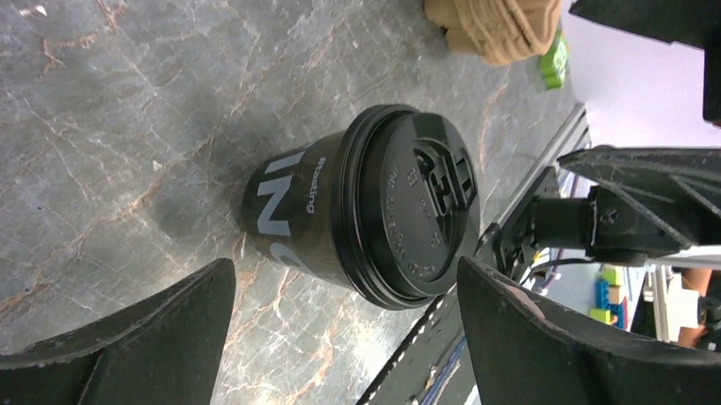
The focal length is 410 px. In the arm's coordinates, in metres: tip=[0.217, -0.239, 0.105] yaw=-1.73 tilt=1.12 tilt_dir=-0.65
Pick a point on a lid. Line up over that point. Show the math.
Lid: pixel (418, 201)
Going straight down, the gripper lands at: (339, 266)
Offset right in the image ~ 0.035 m
Offset up in the image ~ 0.025 m
Image right, in the arm's axes = (cos(yaw), sin(yaw)) = (cos(-1.73), sin(-1.73)) = (-0.159, -0.987)
Image up, in the arm's axes = (-sin(yaw), cos(yaw)) = (0.987, -0.159)
Move = offset right * image right + offset up * image up = 0.035 * (-0.159, -0.987) + 0.025 * (0.987, -0.159) = (0.019, -0.039) m
Goal = tip + move = (0.217, -0.239) + (0.019, -0.039) = (0.236, -0.278) m
Distance to move = sqrt(0.019**2 + (-0.039)**2) = 0.043 m
Lined up before the move (within 0.02 m)? 0.043 >= 0.02, so no
